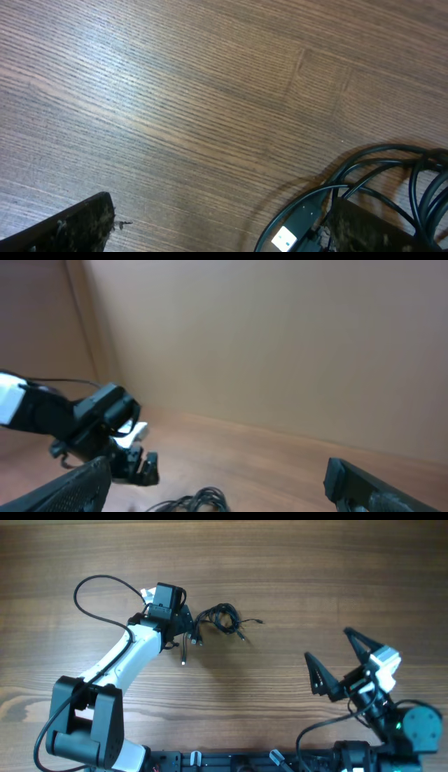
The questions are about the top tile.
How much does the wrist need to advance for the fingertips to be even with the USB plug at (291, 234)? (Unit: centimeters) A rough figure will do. approx. 3 centimeters
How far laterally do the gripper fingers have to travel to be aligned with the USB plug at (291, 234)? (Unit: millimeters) 45 millimeters to the right
